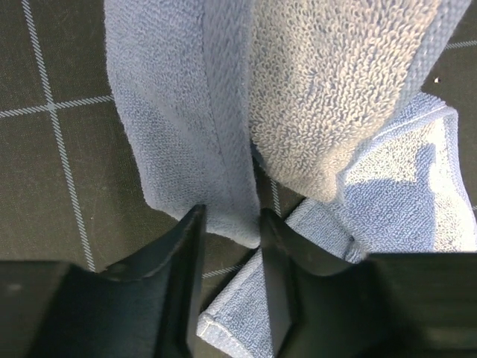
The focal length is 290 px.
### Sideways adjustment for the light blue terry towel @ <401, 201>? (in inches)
I'd say 3.5 in to the right.

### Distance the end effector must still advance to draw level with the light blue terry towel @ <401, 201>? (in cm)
It's 0.8 cm.

